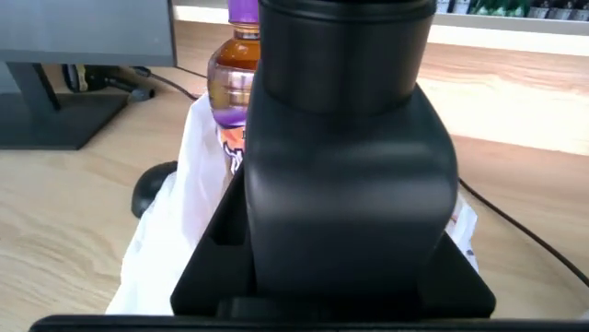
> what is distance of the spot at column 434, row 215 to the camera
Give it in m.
roughly 0.055 m
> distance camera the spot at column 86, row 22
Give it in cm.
roughly 42.6 cm
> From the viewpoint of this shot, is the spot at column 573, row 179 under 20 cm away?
no
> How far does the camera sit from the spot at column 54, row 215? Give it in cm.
roughly 34.0 cm
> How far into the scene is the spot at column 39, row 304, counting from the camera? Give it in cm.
roughly 25.5 cm
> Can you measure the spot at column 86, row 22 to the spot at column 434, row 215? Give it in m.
roughly 0.534 m
